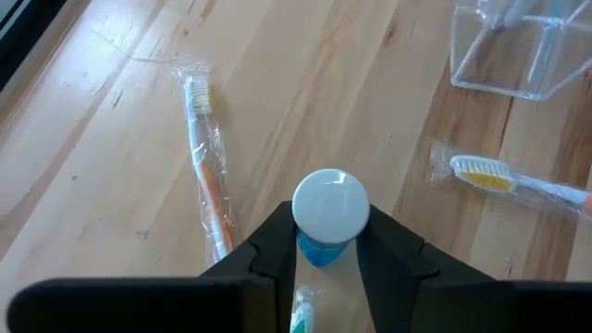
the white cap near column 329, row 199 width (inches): 0.8
